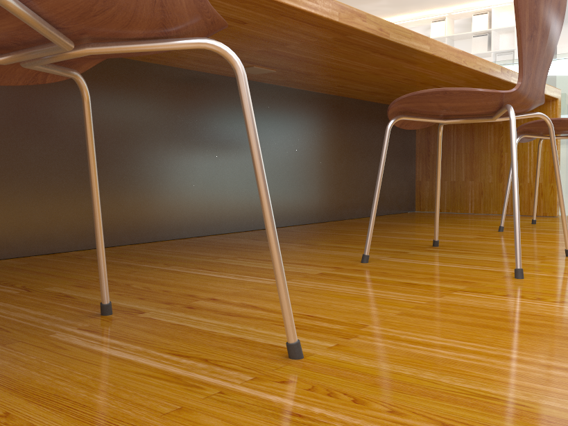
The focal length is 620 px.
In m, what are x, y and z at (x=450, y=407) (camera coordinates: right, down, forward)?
(0.15, 0.18, 0.57)

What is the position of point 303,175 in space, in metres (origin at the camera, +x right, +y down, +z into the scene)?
(0.08, -0.16, 2.55)

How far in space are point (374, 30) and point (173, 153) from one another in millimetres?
782

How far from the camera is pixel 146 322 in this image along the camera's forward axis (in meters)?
0.89

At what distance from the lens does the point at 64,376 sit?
2.15 ft

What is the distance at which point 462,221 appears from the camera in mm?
2703

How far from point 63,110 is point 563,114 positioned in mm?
2391

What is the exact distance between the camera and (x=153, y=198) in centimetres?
192

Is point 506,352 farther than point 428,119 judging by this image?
No

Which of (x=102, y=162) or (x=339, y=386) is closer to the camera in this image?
(x=339, y=386)

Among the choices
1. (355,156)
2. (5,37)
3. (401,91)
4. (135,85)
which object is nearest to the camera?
(5,37)

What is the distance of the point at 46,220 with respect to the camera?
1632mm

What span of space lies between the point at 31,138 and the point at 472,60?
1.40 meters

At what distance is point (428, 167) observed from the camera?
3.33 meters

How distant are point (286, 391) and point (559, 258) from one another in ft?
3.81

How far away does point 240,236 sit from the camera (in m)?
2.08

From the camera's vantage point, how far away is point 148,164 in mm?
1896

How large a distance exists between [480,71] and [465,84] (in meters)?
0.31

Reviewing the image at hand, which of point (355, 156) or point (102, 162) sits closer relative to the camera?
point (102, 162)

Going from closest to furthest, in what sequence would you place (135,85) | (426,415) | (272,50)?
(426,415) < (272,50) < (135,85)

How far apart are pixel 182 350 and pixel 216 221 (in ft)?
4.61

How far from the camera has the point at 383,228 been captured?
2381 mm

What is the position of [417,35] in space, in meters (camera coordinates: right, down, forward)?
(0.37, -0.50, 1.72)
